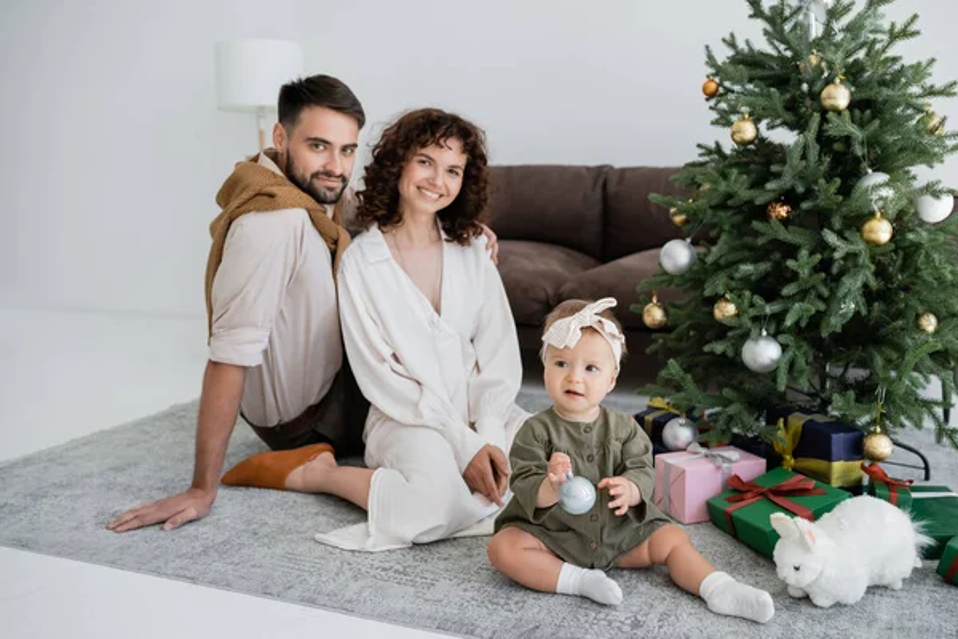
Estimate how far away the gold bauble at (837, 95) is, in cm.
224.2
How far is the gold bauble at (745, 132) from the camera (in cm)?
236.5
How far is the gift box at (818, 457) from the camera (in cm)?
227.3
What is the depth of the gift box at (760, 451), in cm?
242.6
